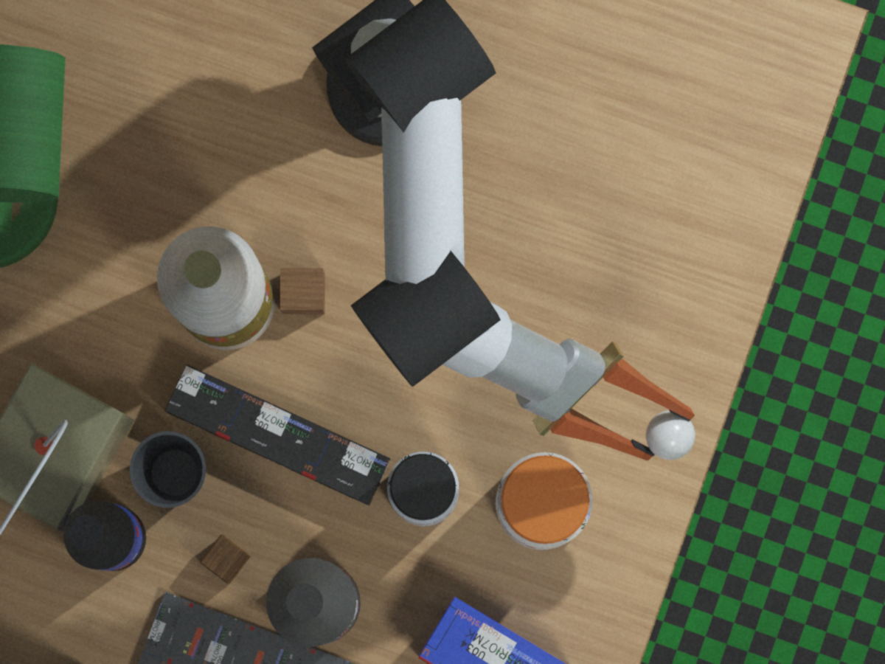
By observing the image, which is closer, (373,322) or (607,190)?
(373,322)

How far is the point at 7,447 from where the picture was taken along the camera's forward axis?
9.765ft

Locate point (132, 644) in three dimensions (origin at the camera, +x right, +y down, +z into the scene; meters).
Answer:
(-0.283, 0.285, 3.073)

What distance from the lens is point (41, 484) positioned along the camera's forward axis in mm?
2974

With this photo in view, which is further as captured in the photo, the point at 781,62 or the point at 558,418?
the point at 781,62

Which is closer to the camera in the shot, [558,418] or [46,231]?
[558,418]

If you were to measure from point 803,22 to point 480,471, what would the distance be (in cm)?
51.1

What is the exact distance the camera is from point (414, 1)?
3120 millimetres

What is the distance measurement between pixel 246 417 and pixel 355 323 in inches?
5.38

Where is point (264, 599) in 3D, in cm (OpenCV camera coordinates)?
(-16.2, 24.4, 307.6)

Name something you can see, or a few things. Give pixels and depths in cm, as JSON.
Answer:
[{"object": "jar", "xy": [422, 488], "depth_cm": 295.4}, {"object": "bottle", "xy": [313, 602], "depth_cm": 277.5}]

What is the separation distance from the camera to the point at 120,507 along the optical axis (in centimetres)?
298.3

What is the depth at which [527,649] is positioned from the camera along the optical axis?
299.6 centimetres

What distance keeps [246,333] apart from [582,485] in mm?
328

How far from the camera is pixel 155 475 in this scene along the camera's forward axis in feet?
10.109

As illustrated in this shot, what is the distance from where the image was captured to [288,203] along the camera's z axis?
3105mm

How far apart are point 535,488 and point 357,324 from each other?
0.254 meters

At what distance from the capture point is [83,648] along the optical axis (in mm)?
3073
